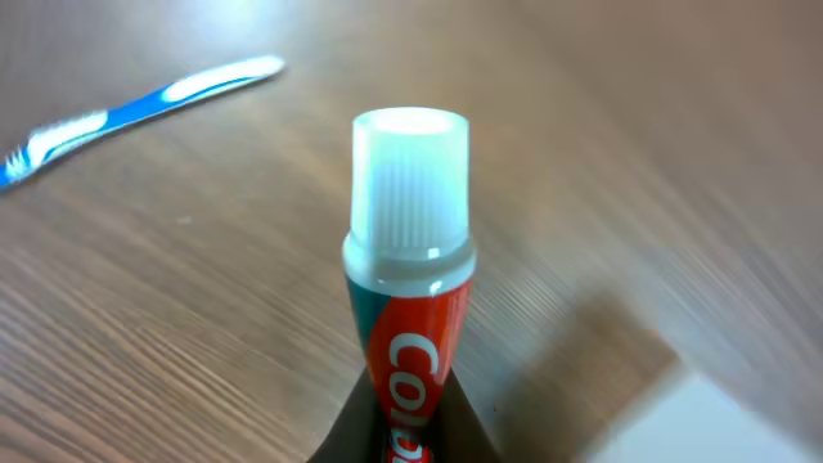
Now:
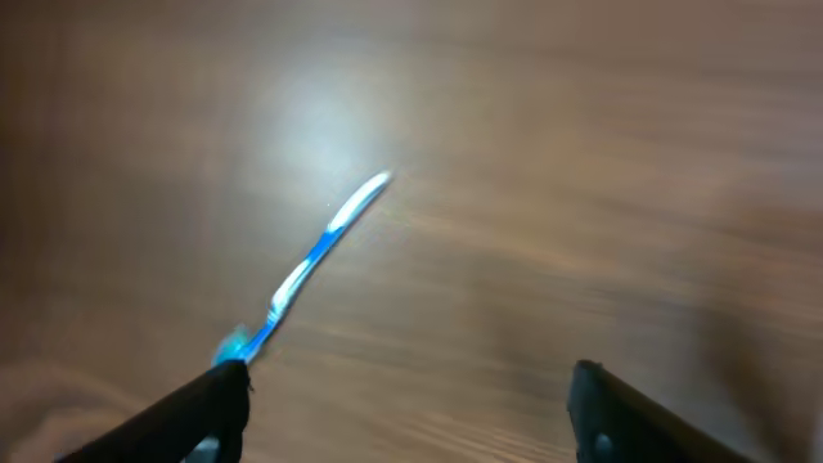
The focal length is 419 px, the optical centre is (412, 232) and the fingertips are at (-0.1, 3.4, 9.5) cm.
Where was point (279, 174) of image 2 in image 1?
out of view
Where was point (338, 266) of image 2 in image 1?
[148, 140]
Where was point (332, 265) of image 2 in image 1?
[142, 136]
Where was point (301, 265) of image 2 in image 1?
[98, 117]
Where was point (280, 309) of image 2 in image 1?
[37, 165]
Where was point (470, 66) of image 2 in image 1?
out of view
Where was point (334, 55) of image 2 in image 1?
out of view
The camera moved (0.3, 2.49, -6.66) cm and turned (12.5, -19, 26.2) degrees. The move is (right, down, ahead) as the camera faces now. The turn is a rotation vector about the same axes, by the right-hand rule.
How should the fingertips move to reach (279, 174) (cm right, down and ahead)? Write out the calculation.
In image 1: out of view, so can't triangulate
Depth: about 30.9 cm
Right of the camera = (x - centre x) * depth / focal length = (279 - 412) * 30.9 / 419 = -9.8 cm
Down from the camera = (y - centre y) * depth / focal length = (174 - 232) * 30.9 / 419 = -4.3 cm
Offset = (right, down, depth) - fingertips = (-9.8, -4.3, 30.9) - (-0.1, 3.4, 9.5) = (-9.7, -7.7, 21.4) cm
Between the fingers? no
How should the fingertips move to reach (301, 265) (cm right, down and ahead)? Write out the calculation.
In image 1: (98, 117)
Lens distortion: small
Corrected for the turn = (98, 117) rotated by (-12.5, 19, -26.2) degrees = (278, 316)
Shift in y = 316 - 265 = 51 px
Pixels from centre = 316 - 232 = 84 px
Depth = (focal length * move down - pixels from centre * move ahead) / shift = (419 * 2.49 - 84 * (-6.66)) / 51 = (1043.31 - (-559.44)) / 51 = 1602.75 / 51 = 31.4 cm
Right of the camera = (x - centre x) * depth / focal length = (301 - 412) * 31.4 / 419 = -8.3 cm
Down from the camera = (y - centre y) * depth / focal length = (265 - 232) * 31.4 / 419 = 2.5 cm
Offset = (right, down, depth) - fingertips = (-8.3, 2.5, 31.4) - (-0.1, 3.4, 9.5) = (-8.2, -0.9, 21.9) cm
Between the fingers? no
